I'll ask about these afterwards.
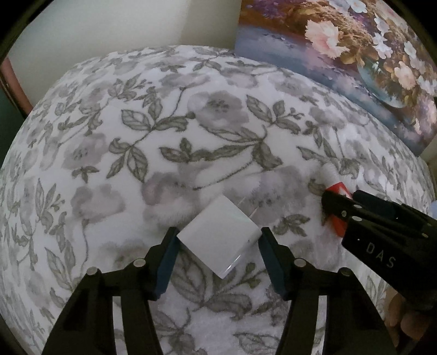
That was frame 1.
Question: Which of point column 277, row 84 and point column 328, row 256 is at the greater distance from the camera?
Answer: point column 277, row 84

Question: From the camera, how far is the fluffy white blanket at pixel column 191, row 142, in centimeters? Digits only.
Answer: 15.8

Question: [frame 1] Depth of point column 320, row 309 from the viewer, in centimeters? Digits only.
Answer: 10.4

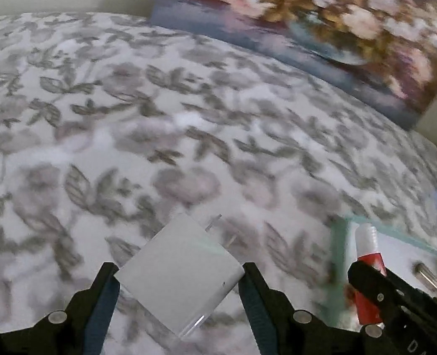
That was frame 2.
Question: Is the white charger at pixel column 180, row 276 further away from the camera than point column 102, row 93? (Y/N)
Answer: N

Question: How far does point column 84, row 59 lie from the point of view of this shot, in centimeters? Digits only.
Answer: 32.1

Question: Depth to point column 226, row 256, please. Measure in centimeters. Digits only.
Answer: 10.7

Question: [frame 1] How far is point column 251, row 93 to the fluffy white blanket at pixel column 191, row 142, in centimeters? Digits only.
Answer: 11.1

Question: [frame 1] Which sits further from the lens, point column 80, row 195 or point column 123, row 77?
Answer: point column 123, row 77

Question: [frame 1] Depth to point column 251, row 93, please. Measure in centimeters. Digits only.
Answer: 19.2

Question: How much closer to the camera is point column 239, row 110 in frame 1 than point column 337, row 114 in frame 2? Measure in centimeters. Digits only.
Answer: 22.3

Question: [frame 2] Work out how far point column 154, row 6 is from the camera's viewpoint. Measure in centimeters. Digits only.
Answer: 37.5

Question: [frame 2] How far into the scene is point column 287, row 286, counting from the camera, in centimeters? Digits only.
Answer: 24.0

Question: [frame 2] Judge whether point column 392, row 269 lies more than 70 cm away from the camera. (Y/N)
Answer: N

